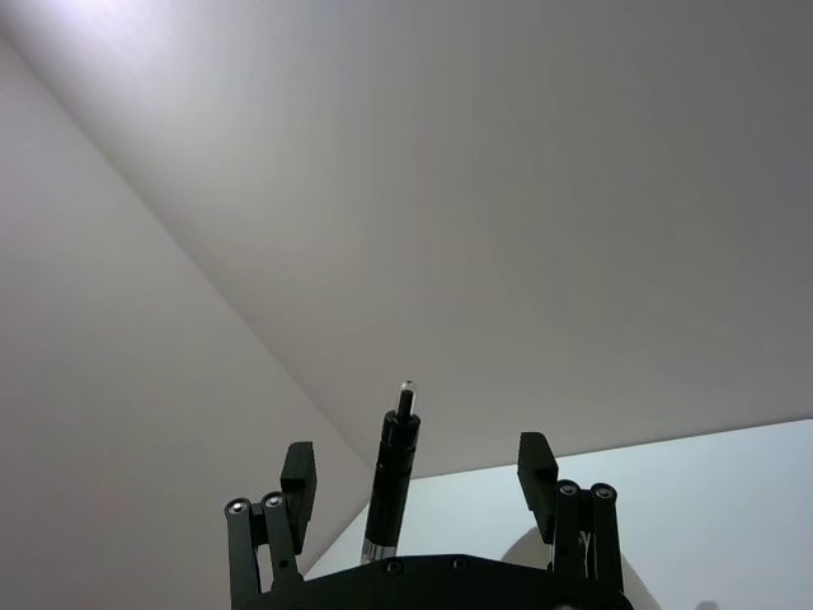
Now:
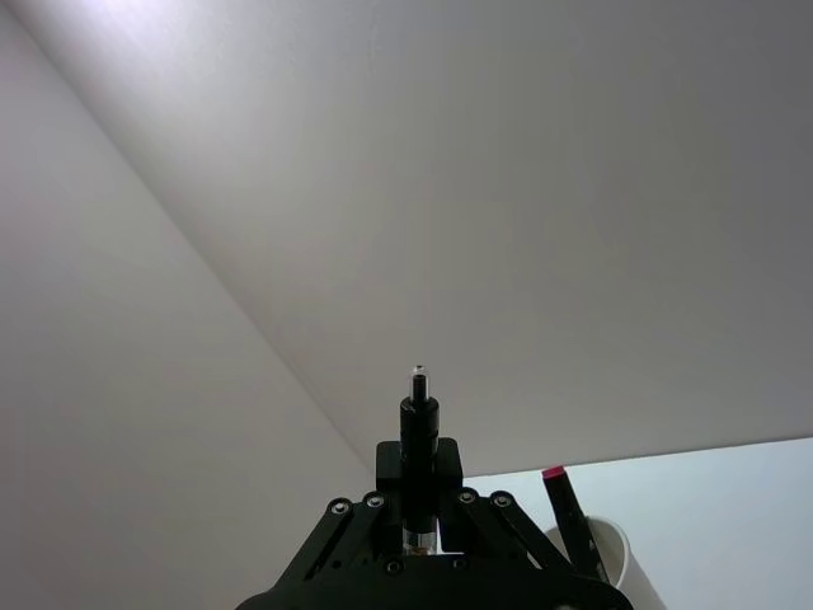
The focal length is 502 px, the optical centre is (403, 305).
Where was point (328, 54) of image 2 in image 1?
[304, 54]
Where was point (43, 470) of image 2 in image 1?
[40, 482]
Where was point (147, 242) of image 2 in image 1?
[138, 249]
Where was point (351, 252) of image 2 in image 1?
[338, 252]
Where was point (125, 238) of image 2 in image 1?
[114, 246]
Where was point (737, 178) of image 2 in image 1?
[716, 167]
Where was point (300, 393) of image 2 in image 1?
[297, 394]
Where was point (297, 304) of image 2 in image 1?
[289, 306]
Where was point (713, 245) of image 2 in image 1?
[695, 235]
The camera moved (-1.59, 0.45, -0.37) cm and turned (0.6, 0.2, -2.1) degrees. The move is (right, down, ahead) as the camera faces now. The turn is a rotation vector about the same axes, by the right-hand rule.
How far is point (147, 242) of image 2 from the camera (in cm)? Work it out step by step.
Same point in image 1: (138, 249)
Lens distortion: small
Corrected for the turn = (138, 249) rotated by (-0.6, -0.2, 2.1) degrees = (138, 245)
Shift in x = 138 - 147 = -9 px, too small to triangulate
Depth by eye ≈ 88.1 cm
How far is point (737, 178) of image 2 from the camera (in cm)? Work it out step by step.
Same point in image 1: (716, 167)
Lens distortion: small
Corrected for the turn = (716, 167) rotated by (-0.6, -0.2, 2.1) degrees = (717, 184)
Shift in x = 717 - 737 = -20 px
Pixels from centre = 717 - 403 = 314 px
Depth = (focal length · move right - pixels from centre · move ahead) / shift = (502 · (-1.59) - 314 · (-0.37)) / (-20) = (-798.18 - (-116.18)) / (-20) = -682 / (-20) = 34.1 cm
